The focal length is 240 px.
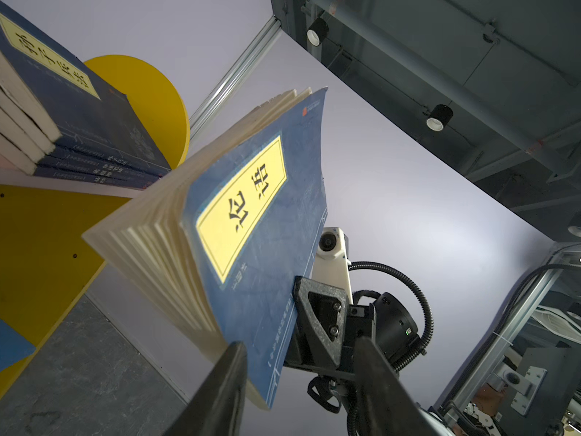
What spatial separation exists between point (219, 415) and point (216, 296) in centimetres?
4.2

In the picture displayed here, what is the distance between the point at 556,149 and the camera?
1753mm

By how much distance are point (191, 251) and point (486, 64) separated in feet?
9.469

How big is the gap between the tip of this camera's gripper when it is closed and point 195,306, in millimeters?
43

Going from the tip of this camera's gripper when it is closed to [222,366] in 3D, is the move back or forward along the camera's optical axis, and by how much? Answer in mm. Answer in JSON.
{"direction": "back", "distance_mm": 17}

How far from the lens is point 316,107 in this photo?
0.656 feet

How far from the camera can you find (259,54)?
0.731 meters

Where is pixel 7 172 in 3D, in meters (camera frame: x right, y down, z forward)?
(-0.192, -0.029, 0.171)

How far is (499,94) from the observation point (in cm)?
214.0

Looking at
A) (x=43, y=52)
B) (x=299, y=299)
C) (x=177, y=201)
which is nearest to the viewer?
(x=177, y=201)

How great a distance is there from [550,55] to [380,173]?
2.163 m

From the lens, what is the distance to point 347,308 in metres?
0.240

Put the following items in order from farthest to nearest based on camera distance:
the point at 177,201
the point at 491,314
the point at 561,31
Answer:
the point at 561,31, the point at 491,314, the point at 177,201

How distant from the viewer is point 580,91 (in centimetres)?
171.7

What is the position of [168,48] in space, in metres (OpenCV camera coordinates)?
(-0.270, -0.351, 0.543)

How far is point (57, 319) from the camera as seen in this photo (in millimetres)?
359

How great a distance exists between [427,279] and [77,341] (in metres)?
0.872

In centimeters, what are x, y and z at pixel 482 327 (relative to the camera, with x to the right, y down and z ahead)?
(50.7, 27.0, 63.8)

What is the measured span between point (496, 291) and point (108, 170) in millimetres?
861

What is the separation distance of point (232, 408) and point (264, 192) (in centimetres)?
9.4

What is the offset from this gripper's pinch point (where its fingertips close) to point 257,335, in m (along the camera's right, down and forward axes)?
(-0.019, 0.009, 0.038)

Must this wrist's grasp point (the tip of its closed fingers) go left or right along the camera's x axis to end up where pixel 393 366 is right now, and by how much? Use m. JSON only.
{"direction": "right", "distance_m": 0.120}

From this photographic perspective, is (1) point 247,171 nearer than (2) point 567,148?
Yes

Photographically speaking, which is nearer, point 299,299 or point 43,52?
point 299,299

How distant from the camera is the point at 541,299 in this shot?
596 millimetres

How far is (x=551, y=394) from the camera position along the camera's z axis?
488 millimetres

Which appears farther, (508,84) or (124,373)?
(508,84)
